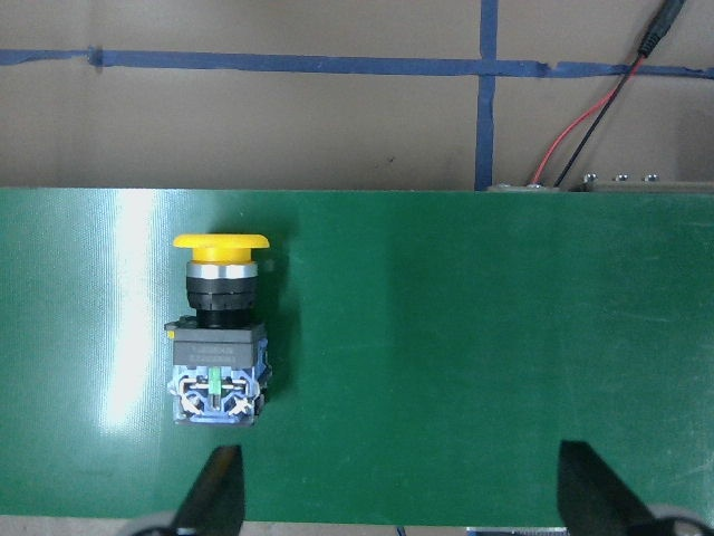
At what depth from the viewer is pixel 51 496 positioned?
23.6 cm

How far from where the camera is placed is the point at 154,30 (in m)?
0.312

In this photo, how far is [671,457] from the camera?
233mm

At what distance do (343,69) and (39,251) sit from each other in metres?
0.191

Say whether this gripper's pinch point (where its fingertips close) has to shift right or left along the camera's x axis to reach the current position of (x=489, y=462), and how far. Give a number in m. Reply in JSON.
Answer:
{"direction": "right", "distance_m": 0.047}

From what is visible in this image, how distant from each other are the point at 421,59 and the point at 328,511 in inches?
9.90

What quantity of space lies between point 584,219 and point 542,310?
0.150ft

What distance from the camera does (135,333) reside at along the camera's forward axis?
241 mm

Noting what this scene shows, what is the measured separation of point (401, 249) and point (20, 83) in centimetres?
25.9

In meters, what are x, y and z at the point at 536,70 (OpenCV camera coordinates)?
(0.105, -0.118, 0.307)

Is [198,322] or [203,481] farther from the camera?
[198,322]

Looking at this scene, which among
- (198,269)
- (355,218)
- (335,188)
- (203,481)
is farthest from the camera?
(335,188)

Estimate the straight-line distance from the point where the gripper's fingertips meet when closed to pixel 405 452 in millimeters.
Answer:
79

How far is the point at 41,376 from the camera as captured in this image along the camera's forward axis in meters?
0.241

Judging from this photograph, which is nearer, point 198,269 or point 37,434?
point 198,269

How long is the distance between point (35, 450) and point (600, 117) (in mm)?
345

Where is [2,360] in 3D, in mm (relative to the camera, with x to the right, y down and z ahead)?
(-167, 42, 241)

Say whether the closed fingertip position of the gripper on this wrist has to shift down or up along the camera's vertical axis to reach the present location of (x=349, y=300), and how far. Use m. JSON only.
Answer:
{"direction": "up", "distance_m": 0.043}

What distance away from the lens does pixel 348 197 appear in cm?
23.8

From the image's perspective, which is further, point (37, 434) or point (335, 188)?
point (335, 188)

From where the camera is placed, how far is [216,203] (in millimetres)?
240

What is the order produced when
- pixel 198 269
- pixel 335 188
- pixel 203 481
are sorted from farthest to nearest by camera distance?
1. pixel 335 188
2. pixel 198 269
3. pixel 203 481

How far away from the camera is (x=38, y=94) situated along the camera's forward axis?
12.31 inches

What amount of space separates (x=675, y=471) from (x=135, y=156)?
330 mm

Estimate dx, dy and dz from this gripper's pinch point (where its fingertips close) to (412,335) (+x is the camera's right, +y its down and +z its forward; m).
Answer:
(0.012, -0.028, 0.077)

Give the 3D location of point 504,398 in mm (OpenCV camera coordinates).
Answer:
(67, 58, 236)

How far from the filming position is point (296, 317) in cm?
23.9
